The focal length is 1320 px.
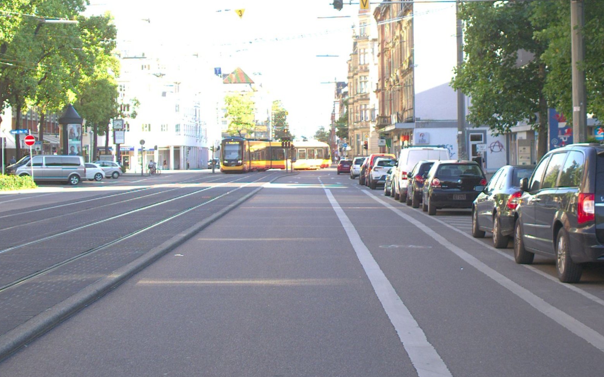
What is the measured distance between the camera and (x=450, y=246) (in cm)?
2327

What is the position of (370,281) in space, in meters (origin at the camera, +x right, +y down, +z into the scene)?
(0.86, 1.16, 16.70)

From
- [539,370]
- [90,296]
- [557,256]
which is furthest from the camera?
[557,256]

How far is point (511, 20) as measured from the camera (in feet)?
162

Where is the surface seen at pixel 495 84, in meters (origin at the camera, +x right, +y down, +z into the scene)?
(7.51, -4.02, 51.27)

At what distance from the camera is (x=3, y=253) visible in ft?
66.9

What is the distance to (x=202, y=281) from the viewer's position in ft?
53.2

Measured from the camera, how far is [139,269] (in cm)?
1698

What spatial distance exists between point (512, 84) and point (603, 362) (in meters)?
40.8

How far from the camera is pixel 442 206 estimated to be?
35.3m

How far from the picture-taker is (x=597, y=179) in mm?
15822

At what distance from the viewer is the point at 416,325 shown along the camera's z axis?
12.3 m

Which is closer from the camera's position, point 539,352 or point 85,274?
point 539,352

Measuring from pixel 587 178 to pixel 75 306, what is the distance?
6.68 meters

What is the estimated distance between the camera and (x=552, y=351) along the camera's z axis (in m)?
10.7

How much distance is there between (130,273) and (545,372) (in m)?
7.74

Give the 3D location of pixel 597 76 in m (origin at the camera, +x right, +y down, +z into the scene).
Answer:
(8.10, -3.05, 36.23)

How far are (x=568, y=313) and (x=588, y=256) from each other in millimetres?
2652

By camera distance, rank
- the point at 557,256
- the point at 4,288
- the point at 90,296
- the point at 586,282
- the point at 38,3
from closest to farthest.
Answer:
1. the point at 90,296
2. the point at 4,288
3. the point at 586,282
4. the point at 557,256
5. the point at 38,3

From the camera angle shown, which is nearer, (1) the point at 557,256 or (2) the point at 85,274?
(2) the point at 85,274

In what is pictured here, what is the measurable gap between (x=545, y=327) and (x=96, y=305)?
4434mm

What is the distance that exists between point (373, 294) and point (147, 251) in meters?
5.91

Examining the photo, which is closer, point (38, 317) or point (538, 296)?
point (38, 317)
